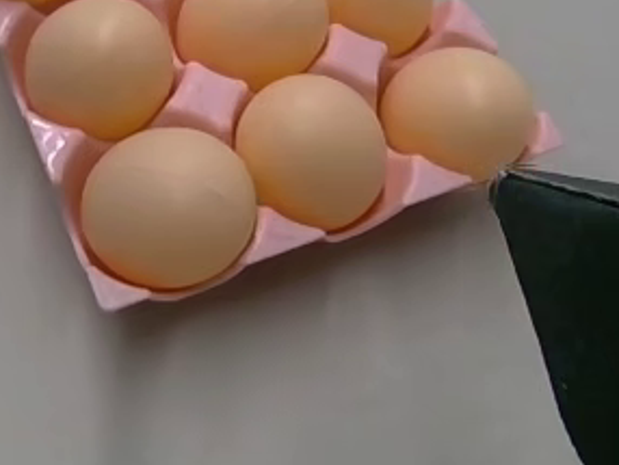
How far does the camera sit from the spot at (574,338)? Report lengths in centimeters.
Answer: 9.2 centimeters.
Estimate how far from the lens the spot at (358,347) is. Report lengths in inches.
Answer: The spot at (358,347) sits about 9.3 inches away.
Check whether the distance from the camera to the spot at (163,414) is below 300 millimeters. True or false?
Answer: True
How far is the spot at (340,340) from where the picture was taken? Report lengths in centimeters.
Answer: Around 23.6 centimeters.
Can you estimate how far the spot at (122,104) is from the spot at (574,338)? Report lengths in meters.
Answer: Looks like 0.152 meters.
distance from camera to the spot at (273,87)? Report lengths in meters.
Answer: Around 0.223 meters.
